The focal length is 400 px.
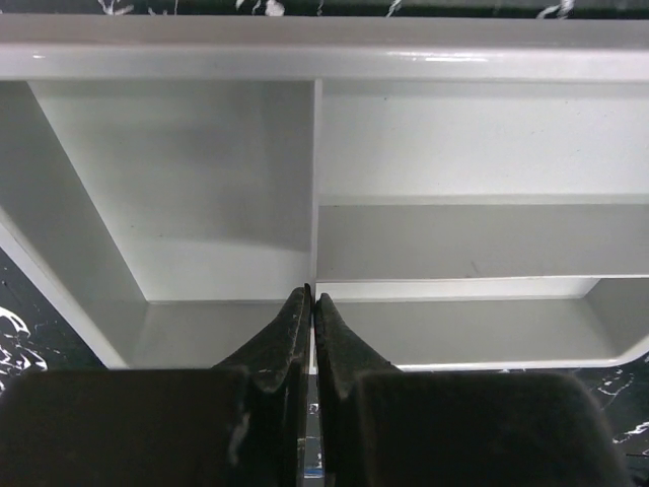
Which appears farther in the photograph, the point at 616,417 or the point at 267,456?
the point at 616,417

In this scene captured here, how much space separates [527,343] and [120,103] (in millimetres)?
201

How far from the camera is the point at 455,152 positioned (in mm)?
146

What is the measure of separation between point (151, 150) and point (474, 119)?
0.114 m

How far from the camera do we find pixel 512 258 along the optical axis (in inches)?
5.79

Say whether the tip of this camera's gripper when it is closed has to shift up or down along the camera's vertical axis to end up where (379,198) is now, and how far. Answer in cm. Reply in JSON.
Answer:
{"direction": "up", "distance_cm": 3.8}

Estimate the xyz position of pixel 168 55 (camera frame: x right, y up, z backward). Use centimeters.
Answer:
(-3.1, 4.0, -8.2)

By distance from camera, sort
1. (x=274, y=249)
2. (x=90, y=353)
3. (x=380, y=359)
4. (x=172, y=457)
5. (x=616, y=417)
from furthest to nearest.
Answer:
1. (x=616, y=417)
2. (x=90, y=353)
3. (x=274, y=249)
4. (x=380, y=359)
5. (x=172, y=457)

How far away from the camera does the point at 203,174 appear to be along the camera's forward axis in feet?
0.490

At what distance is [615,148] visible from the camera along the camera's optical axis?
14.5 centimetres

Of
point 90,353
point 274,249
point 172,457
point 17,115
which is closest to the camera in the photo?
point 172,457

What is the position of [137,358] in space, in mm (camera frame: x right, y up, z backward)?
(-84, -52, -185)

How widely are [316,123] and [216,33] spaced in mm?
48

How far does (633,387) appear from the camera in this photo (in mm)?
262

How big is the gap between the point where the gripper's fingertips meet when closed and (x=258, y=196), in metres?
0.045

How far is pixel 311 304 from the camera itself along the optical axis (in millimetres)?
127

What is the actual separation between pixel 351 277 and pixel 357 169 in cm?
4.1

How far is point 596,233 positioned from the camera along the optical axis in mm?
154

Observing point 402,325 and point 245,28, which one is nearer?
point 245,28

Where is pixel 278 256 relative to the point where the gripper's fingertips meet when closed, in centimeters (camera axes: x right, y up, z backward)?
(-1.6, 1.4, -3.2)

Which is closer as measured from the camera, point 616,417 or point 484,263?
point 484,263

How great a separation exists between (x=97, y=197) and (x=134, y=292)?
0.176 ft

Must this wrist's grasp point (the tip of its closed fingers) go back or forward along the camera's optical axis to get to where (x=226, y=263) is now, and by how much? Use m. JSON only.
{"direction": "forward", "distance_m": 0.035}

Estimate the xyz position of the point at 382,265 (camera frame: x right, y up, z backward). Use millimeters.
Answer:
(24, -7, -145)

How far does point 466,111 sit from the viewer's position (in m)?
0.135

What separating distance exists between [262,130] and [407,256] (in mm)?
69

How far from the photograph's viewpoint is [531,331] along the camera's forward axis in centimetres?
19.5
